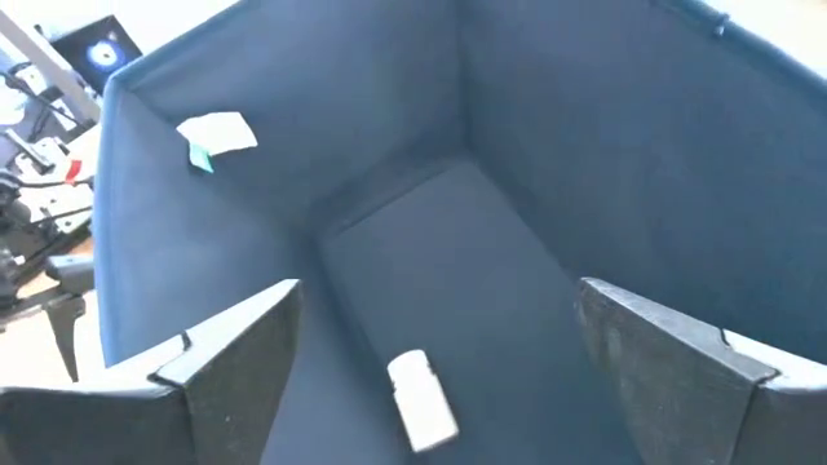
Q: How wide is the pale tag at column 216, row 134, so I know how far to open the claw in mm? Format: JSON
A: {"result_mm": 41}
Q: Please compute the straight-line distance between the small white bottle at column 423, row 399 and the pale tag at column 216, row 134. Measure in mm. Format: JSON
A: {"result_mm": 261}
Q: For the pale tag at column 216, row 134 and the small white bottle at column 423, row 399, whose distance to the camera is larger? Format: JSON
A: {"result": "small white bottle"}
